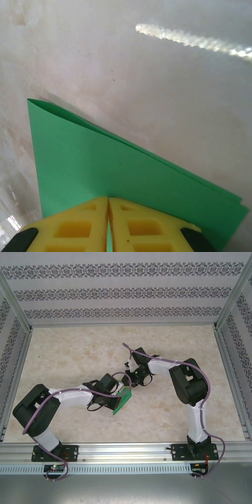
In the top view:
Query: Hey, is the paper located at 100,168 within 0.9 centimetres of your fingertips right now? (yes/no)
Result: No.
